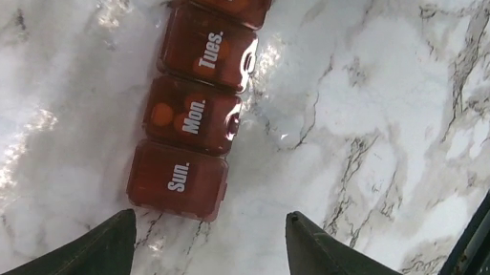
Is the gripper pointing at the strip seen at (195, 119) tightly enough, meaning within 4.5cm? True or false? true
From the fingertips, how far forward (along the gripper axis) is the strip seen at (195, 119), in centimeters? roughly 3.7cm
